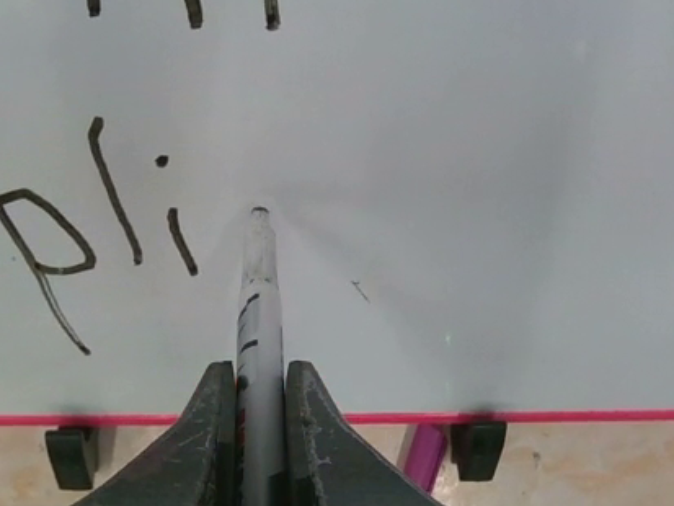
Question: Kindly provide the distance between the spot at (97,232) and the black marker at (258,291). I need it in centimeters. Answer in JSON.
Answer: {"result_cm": 5.9}

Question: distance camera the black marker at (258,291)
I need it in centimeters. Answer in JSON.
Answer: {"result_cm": 16.3}

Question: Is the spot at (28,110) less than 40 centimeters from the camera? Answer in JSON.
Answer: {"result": true}

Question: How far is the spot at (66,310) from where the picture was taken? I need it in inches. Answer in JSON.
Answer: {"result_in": 8.4}

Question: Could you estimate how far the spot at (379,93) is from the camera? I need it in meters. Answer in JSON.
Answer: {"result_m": 0.171}

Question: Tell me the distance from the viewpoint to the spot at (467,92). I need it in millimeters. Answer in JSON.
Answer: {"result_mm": 172}

